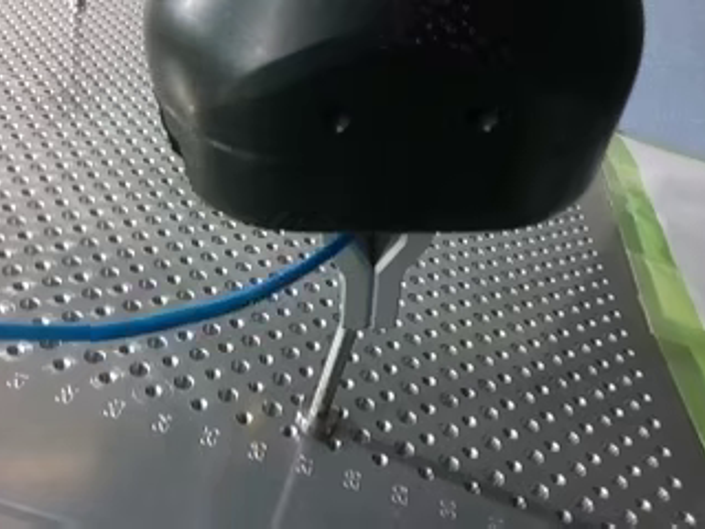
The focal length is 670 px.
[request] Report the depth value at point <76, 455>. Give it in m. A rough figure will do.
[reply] About 0.24 meters
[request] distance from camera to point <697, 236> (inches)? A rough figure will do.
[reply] About 24 inches
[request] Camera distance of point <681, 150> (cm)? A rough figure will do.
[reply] About 88 centimeters
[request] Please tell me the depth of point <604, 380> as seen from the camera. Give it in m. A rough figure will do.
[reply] About 0.37 meters
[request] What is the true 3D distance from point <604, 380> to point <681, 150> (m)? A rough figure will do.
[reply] About 0.62 meters
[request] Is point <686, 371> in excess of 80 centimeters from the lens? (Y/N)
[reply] N
